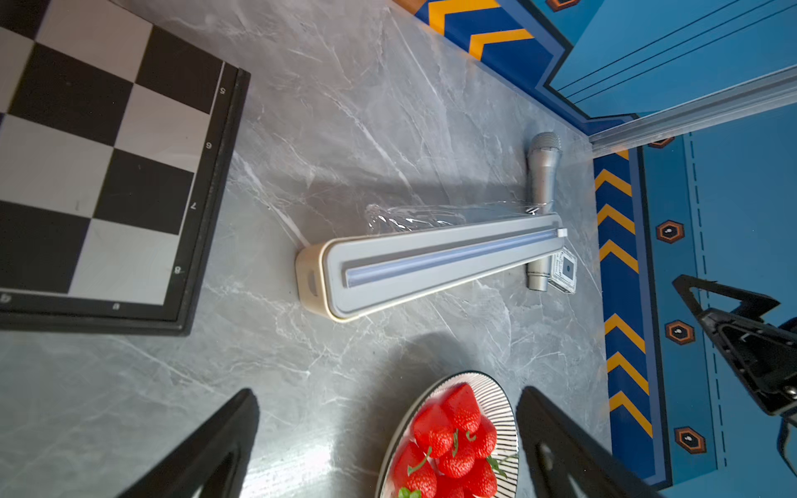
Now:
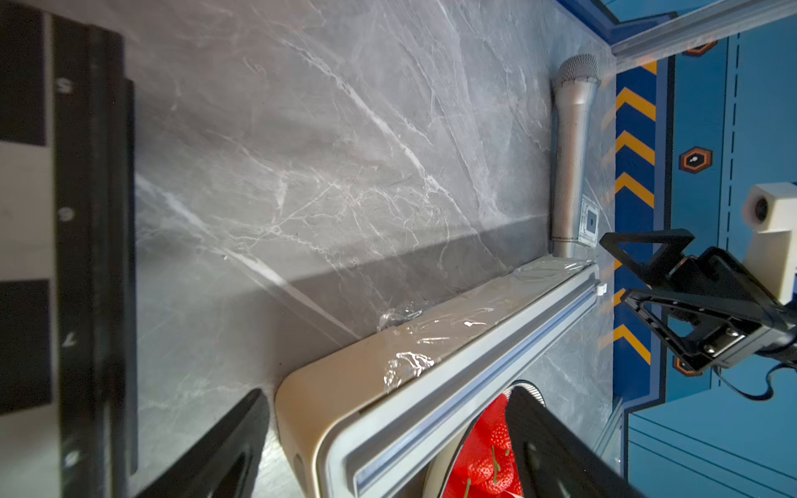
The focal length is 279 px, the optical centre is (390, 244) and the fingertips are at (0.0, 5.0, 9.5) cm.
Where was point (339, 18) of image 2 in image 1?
[361, 86]
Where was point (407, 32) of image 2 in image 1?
[407, 100]
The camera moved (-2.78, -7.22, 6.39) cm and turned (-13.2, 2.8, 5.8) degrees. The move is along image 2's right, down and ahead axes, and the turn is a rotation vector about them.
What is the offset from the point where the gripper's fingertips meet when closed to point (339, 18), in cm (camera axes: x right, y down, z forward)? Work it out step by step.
Match in image 1: (361, 86)
Lens distortion: small, but non-square pixels can throw off triangulation
Estimated depth ≈ 17.6 cm
Right of the camera ≈ -3.2 cm
Down from the camera ≈ -13.4 cm
Offset = (right, down, depth) − fingertips = (-3.2, -13.4, 17.6) − (0.0, 5.0, 9.5) = (-3.2, -18.4, 8.1) cm
Between the fingers? no
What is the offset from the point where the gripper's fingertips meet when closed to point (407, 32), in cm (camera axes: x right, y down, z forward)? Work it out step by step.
Match in image 1: (407, 100)
Lens distortion: small
Corrected for the turn = (407, 100) rotated by (13.2, -2.8, -5.8) degrees = (374, 5)
Parallax in x = 374 − 407 = -33 px
Pixels from centre = 374 − 390 = -16 px
Depth = (focal length × move right − pixels from centre × move ahead) ÷ parallax = (279 × (-2.78) − (-16) × 6.39) ÷ (-33) = (-775.62 − (-102.24)) ÷ (-33) = -673.38 ÷ (-33) = 20.4 cm
Right of the camera ≈ 1.3 cm
Down from the camera ≈ -14.6 cm
Offset = (right, down, depth) − fingertips = (1.3, -14.6, 20.4) − (0.0, 5.0, 9.5) = (1.3, -19.6, 10.9) cm
Between the fingers? no
